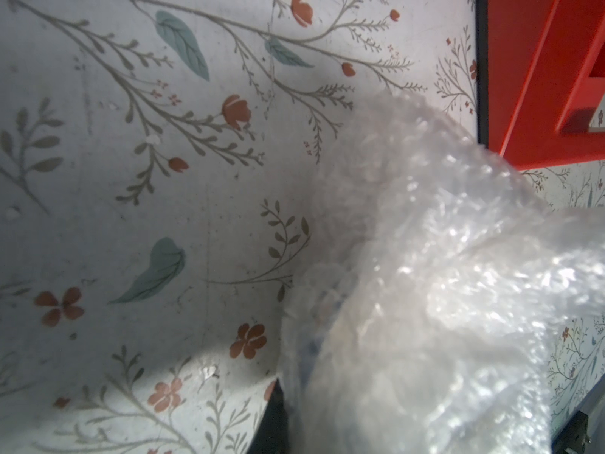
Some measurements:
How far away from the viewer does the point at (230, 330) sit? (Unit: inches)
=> 4.4 inches.
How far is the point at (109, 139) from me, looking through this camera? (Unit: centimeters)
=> 8.7 centimeters.
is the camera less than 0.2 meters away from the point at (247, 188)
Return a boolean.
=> True
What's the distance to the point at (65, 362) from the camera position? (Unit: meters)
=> 0.088 meters.
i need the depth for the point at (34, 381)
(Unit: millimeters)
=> 85 millimeters.
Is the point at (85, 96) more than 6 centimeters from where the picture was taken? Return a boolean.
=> True
